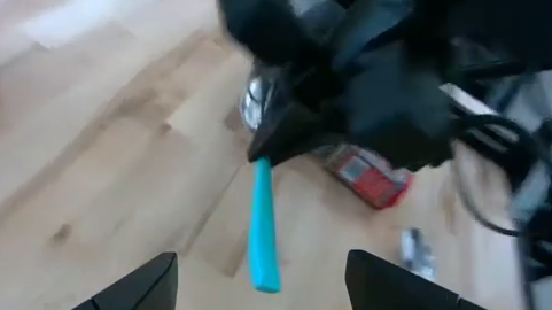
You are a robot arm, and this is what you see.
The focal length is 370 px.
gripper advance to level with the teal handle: 5.1 inches
